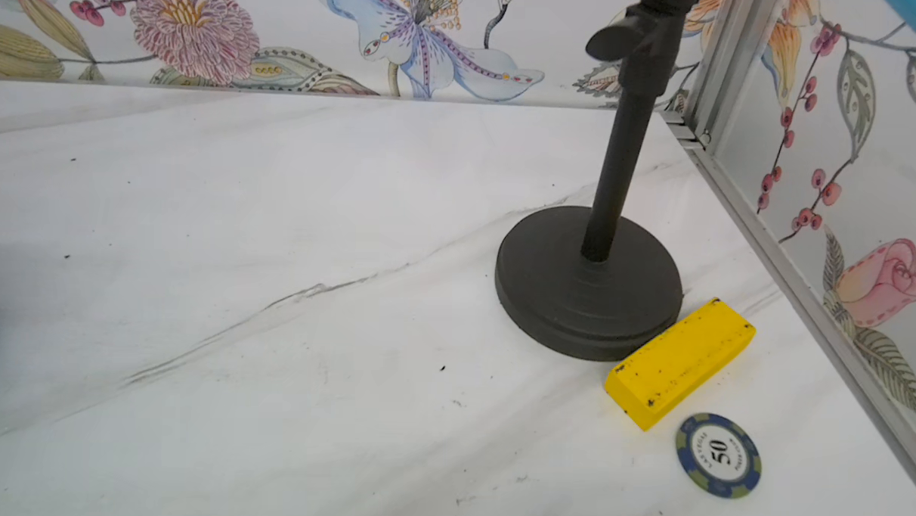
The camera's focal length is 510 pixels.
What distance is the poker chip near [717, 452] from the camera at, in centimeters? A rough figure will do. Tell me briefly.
The distance between the lens and the poker chip near [717, 452] is 24 cm.
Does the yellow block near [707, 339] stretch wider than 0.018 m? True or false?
True.
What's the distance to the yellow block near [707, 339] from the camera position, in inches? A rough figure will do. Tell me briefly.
Relative to the camera, the yellow block near [707, 339] sits at a depth of 11 in.
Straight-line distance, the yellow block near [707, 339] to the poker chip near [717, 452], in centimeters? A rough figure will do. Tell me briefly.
Going straight from the yellow block near [707, 339] to the poker chip near [717, 452] covers 6 cm.
